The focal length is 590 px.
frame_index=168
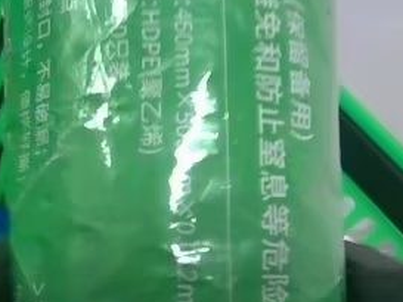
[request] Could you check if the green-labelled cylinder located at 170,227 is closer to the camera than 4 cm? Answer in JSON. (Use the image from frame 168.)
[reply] {"answer": false}
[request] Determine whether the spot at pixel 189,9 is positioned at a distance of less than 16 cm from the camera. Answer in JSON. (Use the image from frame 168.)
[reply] {"answer": true}
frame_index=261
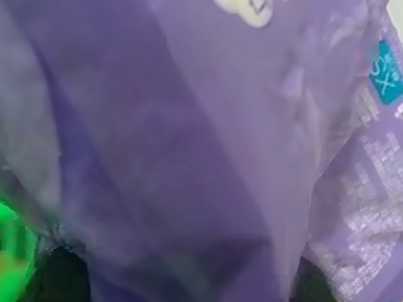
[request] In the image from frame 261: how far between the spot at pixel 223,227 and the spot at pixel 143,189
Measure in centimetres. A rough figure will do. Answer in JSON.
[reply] {"answer_cm": 1}
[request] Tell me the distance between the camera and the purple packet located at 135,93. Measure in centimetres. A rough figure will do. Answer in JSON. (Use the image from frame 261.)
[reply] {"answer_cm": 6}
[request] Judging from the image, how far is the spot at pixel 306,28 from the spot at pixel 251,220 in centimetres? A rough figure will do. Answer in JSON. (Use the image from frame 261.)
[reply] {"answer_cm": 3}
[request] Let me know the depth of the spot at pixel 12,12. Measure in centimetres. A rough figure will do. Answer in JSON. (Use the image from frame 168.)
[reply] {"answer_cm": 8}
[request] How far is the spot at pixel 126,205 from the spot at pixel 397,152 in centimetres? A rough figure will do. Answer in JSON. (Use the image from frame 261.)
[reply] {"answer_cm": 8}
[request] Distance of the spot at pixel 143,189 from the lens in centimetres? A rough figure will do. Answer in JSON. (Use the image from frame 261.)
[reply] {"answer_cm": 6}
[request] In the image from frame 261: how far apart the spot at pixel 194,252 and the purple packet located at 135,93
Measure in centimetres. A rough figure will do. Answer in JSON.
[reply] {"answer_cm": 2}
